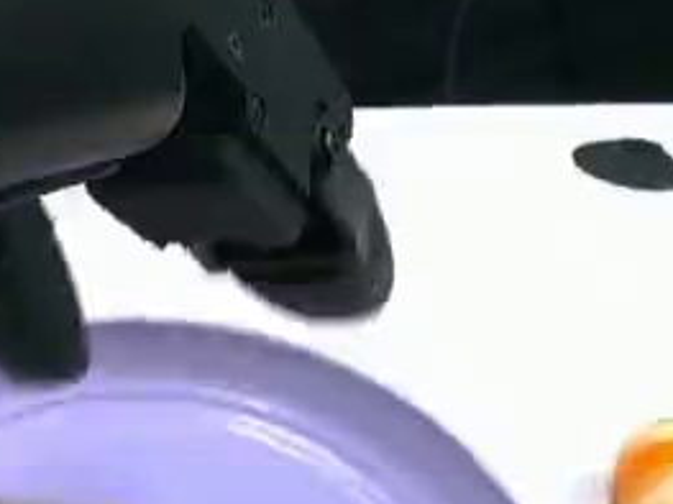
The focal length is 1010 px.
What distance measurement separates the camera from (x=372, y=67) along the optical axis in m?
0.866

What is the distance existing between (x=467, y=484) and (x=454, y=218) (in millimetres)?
206

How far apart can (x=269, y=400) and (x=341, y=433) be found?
25mm

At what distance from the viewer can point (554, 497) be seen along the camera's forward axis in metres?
0.322

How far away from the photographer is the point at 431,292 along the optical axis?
424mm

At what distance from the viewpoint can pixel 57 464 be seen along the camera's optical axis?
0.951ft

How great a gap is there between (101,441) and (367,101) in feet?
2.012

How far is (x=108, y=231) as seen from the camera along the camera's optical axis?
43.9 cm

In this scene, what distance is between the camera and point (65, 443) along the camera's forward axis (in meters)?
0.298

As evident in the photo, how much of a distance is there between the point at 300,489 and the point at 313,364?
4.5cm

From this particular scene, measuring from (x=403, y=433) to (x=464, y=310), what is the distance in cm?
10.6

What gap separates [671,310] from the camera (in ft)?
1.422

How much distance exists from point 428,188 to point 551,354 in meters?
0.140

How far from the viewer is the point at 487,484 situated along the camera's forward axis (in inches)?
11.56

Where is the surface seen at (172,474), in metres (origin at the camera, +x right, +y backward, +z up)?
(-0.049, -0.297, -0.067)

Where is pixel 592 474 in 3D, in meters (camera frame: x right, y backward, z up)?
(0.082, -0.334, -0.073)

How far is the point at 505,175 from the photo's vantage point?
0.536 meters

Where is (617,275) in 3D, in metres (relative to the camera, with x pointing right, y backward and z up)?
(0.120, -0.455, -0.011)
